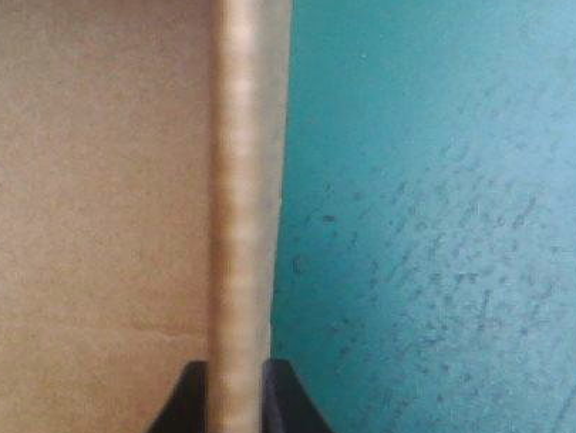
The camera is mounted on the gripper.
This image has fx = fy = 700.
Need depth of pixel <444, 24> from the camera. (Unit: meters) Approximately 0.317 meters.
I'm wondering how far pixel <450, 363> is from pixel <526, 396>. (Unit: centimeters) Approximately 2.9 centimeters.
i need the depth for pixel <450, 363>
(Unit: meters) Approximately 0.279 meters.
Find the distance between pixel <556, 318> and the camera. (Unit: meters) Approximately 0.277 meters.
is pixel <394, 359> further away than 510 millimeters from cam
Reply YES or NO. NO.
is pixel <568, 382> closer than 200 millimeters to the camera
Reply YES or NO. NO.
